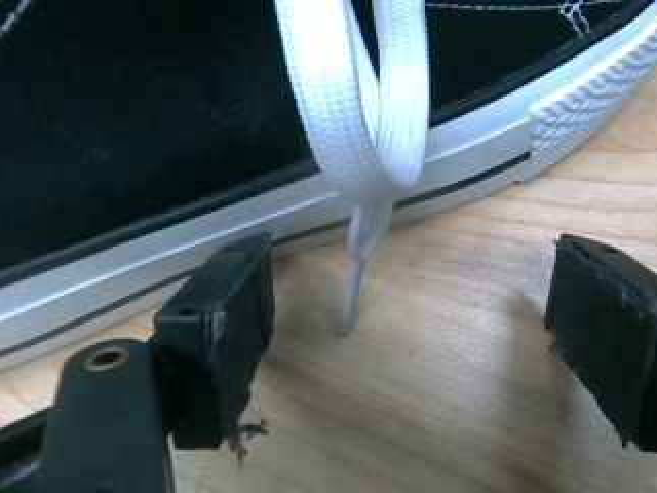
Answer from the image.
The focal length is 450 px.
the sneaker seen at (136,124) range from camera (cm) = 8
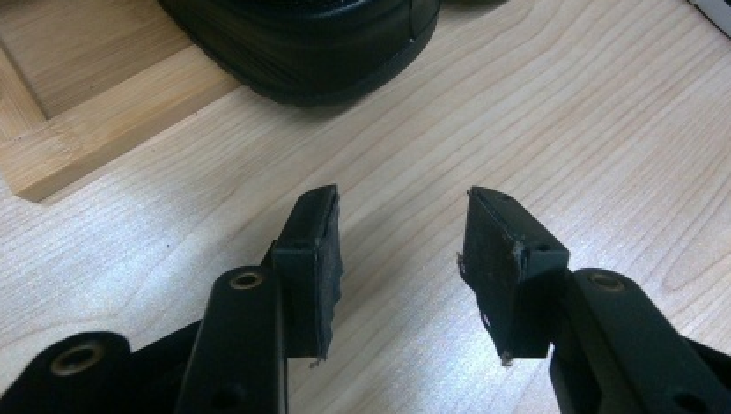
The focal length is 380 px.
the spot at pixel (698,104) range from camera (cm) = 18
